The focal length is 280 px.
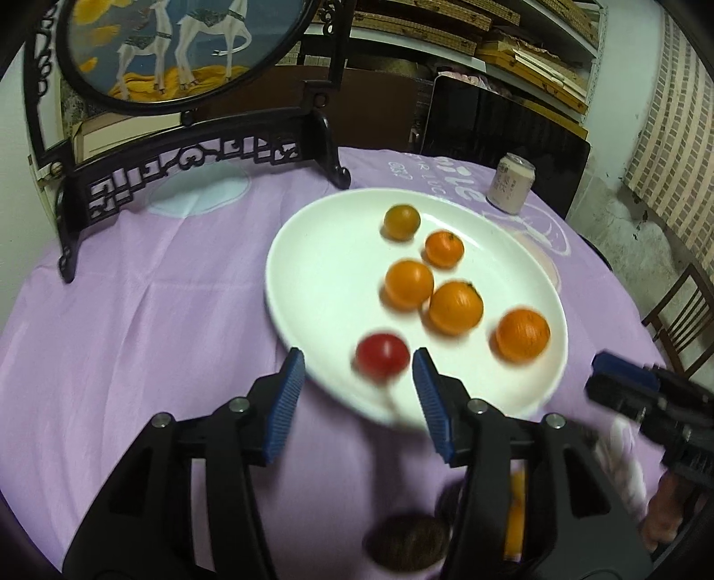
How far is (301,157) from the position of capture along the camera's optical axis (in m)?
0.36

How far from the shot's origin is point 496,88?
91.3 centimetres

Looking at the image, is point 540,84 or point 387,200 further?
point 540,84

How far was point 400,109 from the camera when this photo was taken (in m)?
0.88

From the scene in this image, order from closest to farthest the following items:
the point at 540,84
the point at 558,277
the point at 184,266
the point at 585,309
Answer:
the point at 184,266, the point at 585,309, the point at 558,277, the point at 540,84

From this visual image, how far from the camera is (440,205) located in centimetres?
29.3

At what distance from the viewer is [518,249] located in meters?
0.26

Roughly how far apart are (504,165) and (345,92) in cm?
73.0

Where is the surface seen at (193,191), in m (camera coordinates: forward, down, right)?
(0.308, -0.124, -0.221)

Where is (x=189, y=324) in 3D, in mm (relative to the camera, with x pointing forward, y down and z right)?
(176, 31, -125)

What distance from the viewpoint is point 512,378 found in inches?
6.87

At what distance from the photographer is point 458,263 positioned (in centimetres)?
26.3

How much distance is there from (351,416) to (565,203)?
1587 millimetres

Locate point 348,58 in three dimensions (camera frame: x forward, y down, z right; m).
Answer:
(0.788, -0.855, -0.031)

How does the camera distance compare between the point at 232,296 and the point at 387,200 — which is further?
the point at 387,200

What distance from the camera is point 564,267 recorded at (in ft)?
1.01

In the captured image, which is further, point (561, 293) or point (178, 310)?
point (561, 293)

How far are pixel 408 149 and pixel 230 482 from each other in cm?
113.7

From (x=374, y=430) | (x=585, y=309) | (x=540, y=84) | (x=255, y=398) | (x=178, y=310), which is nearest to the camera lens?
(x=255, y=398)

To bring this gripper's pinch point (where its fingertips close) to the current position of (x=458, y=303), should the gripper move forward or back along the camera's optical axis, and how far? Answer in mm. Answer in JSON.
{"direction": "forward", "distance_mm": 43}

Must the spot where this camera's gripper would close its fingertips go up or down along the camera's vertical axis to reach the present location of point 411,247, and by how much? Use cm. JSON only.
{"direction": "up", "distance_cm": 6.9}

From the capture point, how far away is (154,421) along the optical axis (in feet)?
0.20

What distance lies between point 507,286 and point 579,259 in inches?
8.68

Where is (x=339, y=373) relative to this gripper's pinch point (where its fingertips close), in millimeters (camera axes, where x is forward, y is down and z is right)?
(22, 18, -10)

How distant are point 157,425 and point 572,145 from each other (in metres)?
1.57

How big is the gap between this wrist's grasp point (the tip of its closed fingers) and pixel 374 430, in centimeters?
5.7

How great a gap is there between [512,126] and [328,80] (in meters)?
0.95
